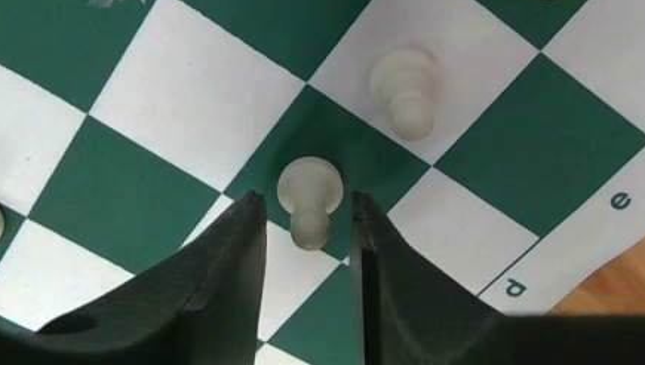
For this image, determine the depth of the spot at pixel (165, 120).
Answer:
About 14.9 centimeters.
In this picture, how far from the camera is the spot at pixel (491, 61)?
Answer:
Estimated at 13.9 centimeters.
Tell me how far into the scene the spot at pixel (163, 251) sits, measured from the camera.
Answer:
Roughly 17.1 centimeters from the viewpoint.
What's the z-distance of the spot at pixel (521, 301) from the camera?
Answer:
Around 17.9 centimeters.
How far is the spot at pixel (165, 120) away from the spot at pixel (11, 313)?
Answer:
That's roughly 8.1 centimeters.
what depth is the spot at pixel (117, 264) at
Answer:
The spot at pixel (117, 264) sits about 17.4 centimeters away.
